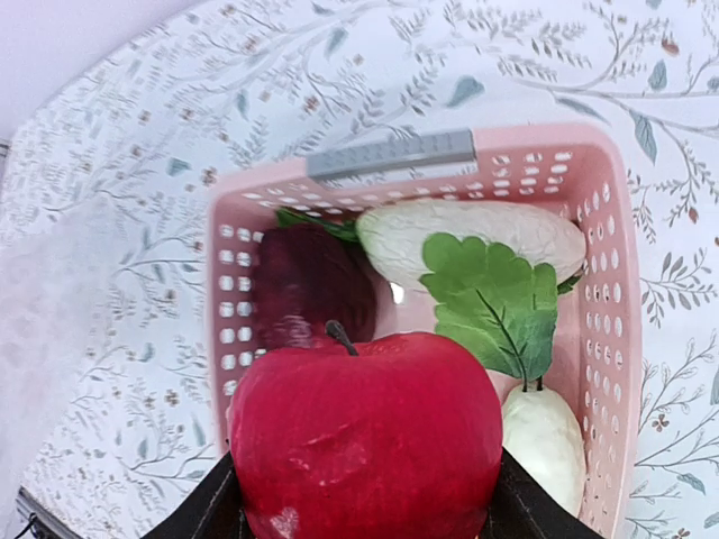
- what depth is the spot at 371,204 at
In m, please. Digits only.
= 0.219
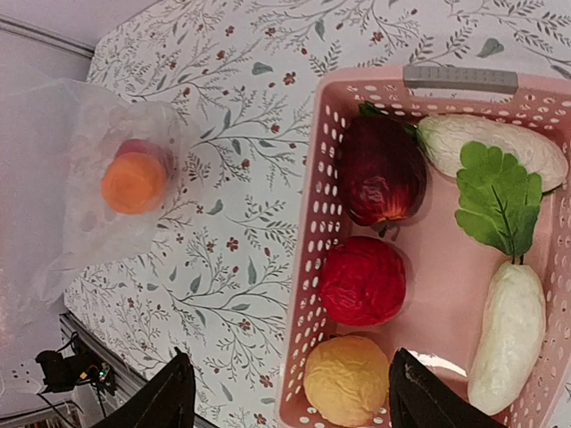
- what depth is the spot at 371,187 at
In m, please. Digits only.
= 0.204
